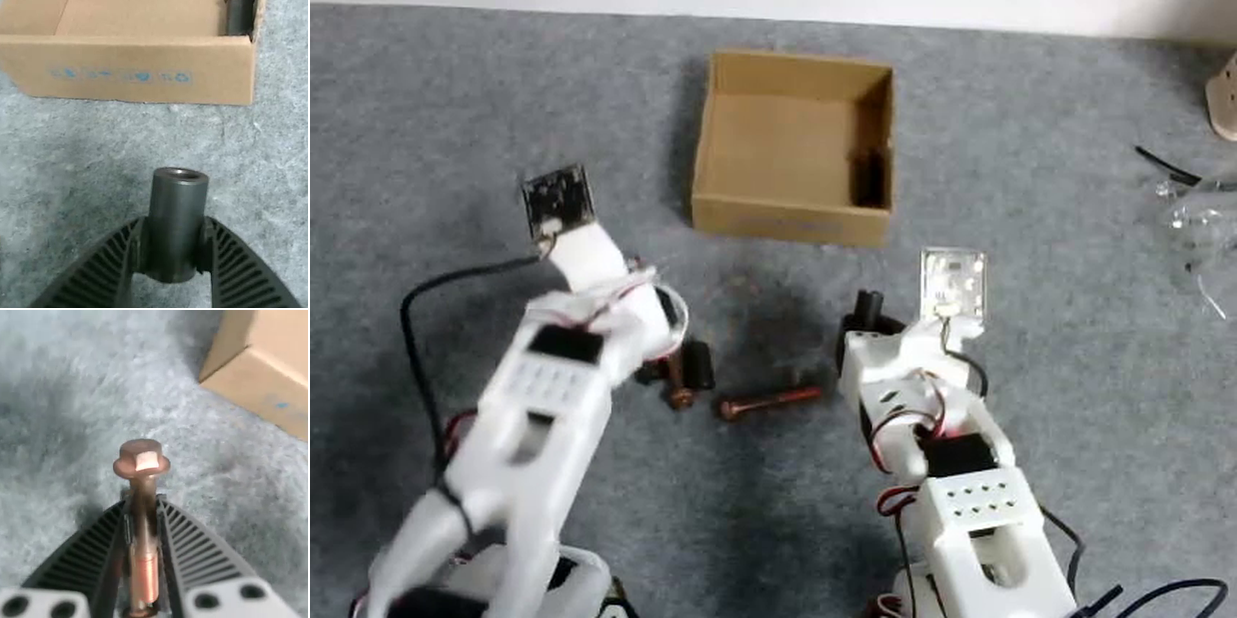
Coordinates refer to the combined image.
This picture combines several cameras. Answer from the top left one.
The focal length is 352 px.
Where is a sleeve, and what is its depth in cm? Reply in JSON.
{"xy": [178, 208], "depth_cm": 11.6}
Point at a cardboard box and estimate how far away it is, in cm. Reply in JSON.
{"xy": [127, 74], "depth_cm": 19.7}
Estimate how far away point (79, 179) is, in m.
0.204
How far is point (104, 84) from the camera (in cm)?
21.0
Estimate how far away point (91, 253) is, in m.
0.102
